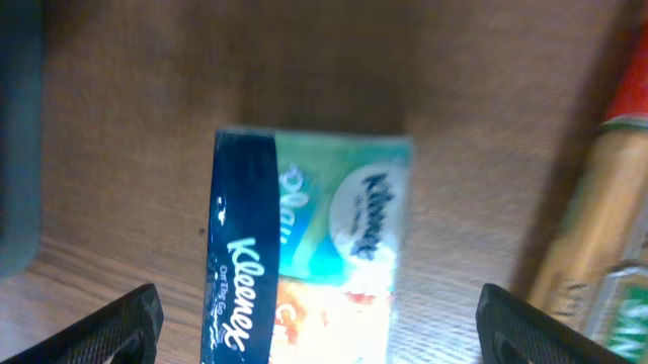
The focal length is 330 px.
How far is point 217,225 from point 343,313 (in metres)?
0.057

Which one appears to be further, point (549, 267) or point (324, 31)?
point (324, 31)

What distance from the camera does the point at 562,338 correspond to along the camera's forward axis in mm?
64

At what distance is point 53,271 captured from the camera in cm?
20.8

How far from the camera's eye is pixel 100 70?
0.622 ft

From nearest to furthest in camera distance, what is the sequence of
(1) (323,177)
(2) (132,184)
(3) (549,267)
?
1. (1) (323,177)
2. (3) (549,267)
3. (2) (132,184)

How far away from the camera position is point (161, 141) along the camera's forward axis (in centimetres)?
18.6

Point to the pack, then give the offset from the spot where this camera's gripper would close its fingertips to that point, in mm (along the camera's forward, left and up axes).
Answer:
(303, 264), offset (24, 6, 5)

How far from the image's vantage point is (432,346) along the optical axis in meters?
0.167

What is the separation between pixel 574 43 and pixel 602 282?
4.02 inches

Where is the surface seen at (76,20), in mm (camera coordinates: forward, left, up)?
(190, 143, 94)

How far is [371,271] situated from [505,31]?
12.5cm

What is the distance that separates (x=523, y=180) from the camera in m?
0.153

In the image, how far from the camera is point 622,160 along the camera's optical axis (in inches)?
4.88

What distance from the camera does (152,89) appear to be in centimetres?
18.5

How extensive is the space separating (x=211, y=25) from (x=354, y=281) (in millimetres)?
150

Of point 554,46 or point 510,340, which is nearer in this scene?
point 510,340

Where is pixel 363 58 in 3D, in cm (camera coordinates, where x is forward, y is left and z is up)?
(16.2, -2.1, 6.1)
